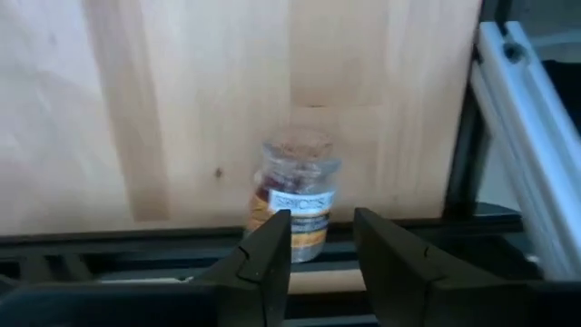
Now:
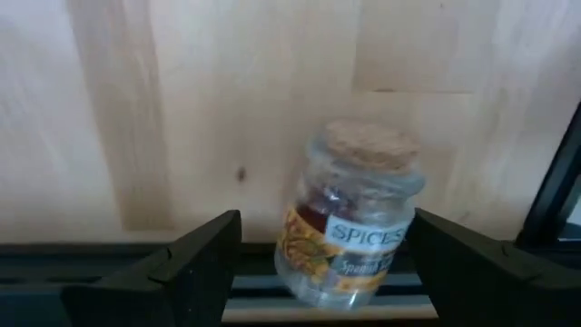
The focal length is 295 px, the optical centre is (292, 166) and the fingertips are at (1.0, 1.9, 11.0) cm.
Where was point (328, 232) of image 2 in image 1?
[273, 202]
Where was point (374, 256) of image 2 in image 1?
[312, 217]
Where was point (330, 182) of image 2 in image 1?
[275, 169]
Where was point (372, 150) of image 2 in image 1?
[297, 144]
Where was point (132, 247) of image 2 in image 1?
[140, 233]
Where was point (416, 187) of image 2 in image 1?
[333, 167]
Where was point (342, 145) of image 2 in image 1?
[279, 143]
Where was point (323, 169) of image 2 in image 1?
[270, 161]
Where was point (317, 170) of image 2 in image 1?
[267, 163]
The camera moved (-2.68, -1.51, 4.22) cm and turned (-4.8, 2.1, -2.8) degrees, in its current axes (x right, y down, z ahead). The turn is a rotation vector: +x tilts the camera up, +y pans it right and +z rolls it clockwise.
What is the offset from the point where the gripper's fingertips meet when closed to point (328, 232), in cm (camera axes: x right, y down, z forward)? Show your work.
Same point in image 1: (273, 202)
Lens distortion: small
With the camera's turn undone = (273, 202) rotated by (4.8, -2.1, 2.8) degrees = (261, 176)
Parallax in x = 261 − 328 = -67 px
Pixels from centre = 261 − 292 = -31 px
Depth = (focal length × move right − pixels from centre × move ahead) / parallax = (295 × (-2.68) − (-31) × 4.22) / (-67) = (-790.6 − (-130.82)) / (-67) = -659.78 / (-67) = 9.8 cm
Right of the camera = (x − centre x) × depth / focal length = (328 − 292) × 9.8 / 295 = 1.2 cm
Down from the camera = (y − centre y) × depth / focal length = (232 − 166) × 9.8 / 295 = 2.2 cm
From the fingertips = (right, down, depth) − fingertips = (1.2, 2.2, 9.8) − (1.0, 1.9, 11.0) = (0.2, 0.3, -1.2) cm
Would the fingertips close on that exact spot? yes
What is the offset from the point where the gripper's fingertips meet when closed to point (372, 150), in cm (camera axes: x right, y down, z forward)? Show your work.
Same point in image 1: (297, 144)
Lens distortion: small
With the camera's turn undone = (297, 144) rotated by (4.8, -2.1, 2.8) degrees = (288, 119)
Parallax in x = 288 − 372 = -84 px
Pixels from centre = 288 − 292 = -4 px
Depth = (focal length × move right − pixels from centre × move ahead) / parallax = (295 × (-2.68) − (-4) × 4.22) / (-84) = (-790.6 − (-16.88)) / (-84) = -773.72 / (-84) = 9.2 cm
Right of the camera = (x − centre x) × depth / focal length = (372 − 292) × 9.2 / 295 = 2.5 cm
Down from the camera = (y − centre y) × depth / focal length = (150 − 166) × 9.2 / 295 = -0.5 cm
From the fingertips = (right, down, depth) − fingertips = (2.5, -0.5, 9.2) − (1.0, 1.9, 11.0) = (1.5, -2.4, -1.8) cm
Would the fingertips close on that exact spot? no
